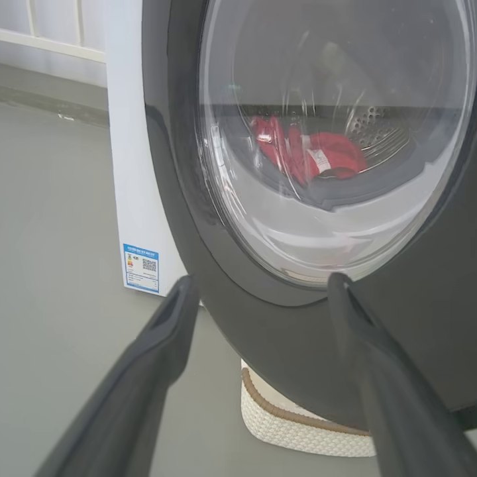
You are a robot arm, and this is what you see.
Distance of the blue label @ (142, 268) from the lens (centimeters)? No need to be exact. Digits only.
61
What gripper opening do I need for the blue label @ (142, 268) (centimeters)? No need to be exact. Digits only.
7
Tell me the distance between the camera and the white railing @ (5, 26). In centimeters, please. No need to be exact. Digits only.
101
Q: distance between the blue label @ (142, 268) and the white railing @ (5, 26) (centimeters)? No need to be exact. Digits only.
107
